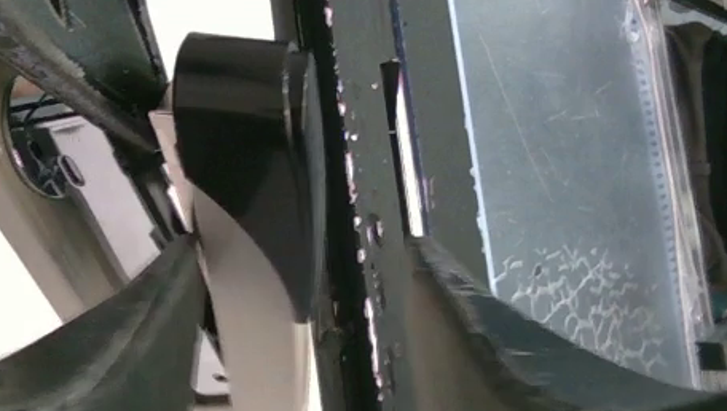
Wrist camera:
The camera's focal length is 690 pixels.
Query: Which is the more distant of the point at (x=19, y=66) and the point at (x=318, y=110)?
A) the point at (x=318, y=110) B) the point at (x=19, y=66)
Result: A
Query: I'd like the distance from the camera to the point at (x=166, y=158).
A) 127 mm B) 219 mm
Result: A
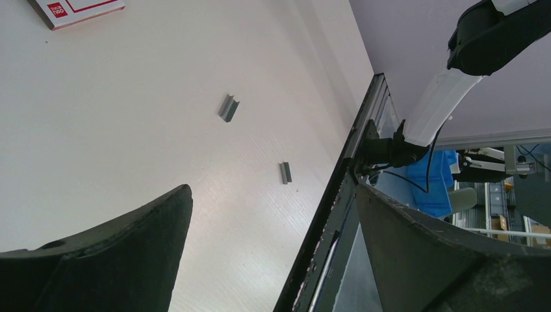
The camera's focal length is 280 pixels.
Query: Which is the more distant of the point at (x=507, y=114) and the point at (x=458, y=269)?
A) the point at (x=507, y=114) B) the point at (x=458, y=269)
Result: A
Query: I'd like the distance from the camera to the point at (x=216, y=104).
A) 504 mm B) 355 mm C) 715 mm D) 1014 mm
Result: B
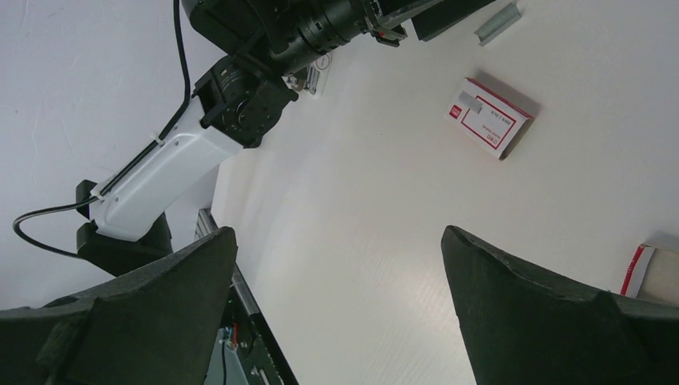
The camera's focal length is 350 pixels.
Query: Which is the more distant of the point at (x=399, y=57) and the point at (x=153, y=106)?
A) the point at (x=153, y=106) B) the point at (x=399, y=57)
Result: A
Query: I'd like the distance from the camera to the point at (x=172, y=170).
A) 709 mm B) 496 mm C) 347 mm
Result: C
